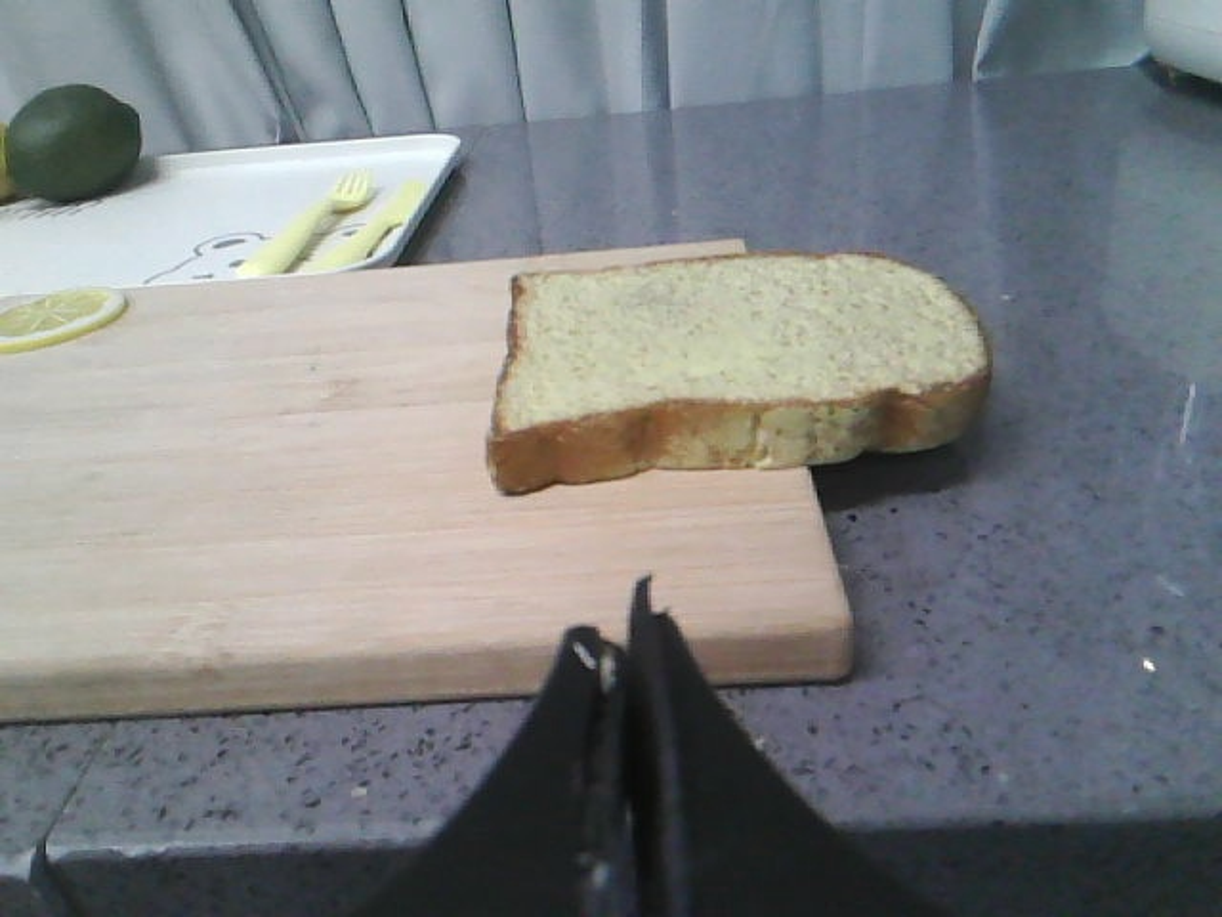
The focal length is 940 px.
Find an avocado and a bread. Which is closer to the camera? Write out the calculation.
Avocado: at (73, 138), depth: about 58.8 cm
Bread: at (728, 362), depth: about 27.0 cm
Compare the depths: 27.0 < 58.8
Closer to the camera: bread
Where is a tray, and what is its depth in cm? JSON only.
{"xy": [188, 214], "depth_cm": 56.5}
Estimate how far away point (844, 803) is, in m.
0.177
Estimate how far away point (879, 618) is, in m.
0.220
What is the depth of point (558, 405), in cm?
25.5
